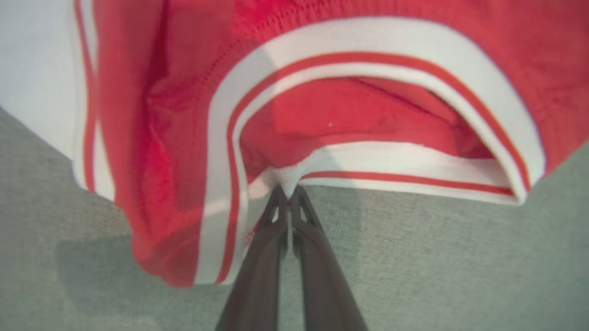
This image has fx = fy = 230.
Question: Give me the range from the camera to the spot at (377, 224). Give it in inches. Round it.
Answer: approximately 4 in

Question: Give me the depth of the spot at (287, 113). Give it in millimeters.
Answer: approximately 96 mm

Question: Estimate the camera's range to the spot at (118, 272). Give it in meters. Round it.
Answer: approximately 0.10 m

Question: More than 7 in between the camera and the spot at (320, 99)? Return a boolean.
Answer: false

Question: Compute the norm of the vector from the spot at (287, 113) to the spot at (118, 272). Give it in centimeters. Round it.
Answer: approximately 11 cm

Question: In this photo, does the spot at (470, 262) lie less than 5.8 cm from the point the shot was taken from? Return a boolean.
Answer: false

